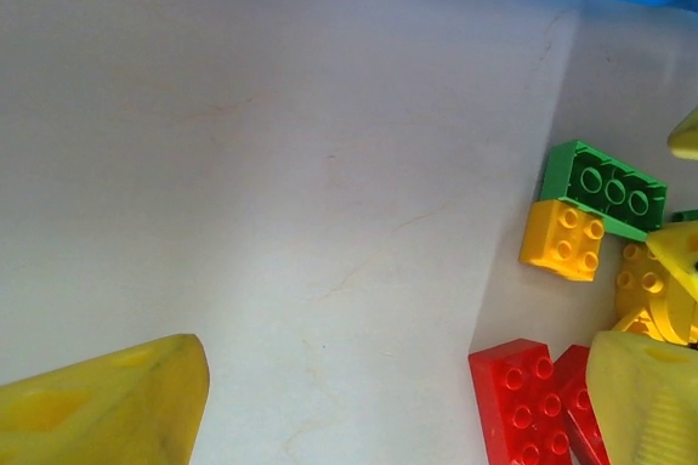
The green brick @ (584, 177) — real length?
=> 2.7 inches.
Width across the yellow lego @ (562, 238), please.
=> 1.4 inches.
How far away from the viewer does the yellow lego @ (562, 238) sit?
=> 8.9 inches.
